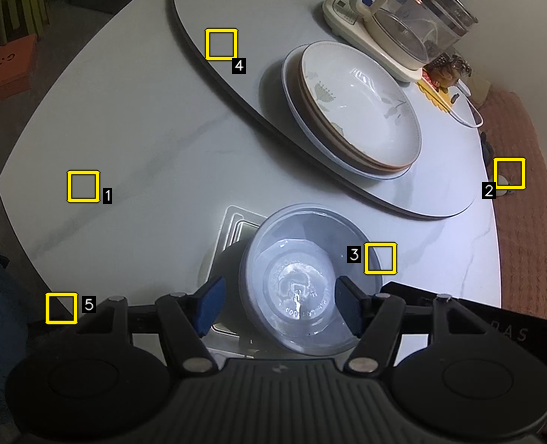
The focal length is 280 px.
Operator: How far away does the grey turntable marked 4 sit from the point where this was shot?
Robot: 0.300 m or so.
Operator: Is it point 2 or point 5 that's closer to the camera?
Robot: Point 5 is closer to the camera.
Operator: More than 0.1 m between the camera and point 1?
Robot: yes
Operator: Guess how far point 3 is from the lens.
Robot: About 0.330 m.
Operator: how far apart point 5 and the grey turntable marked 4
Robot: Around 0.339 m.
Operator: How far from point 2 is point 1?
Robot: My estimate is 1.927 m.
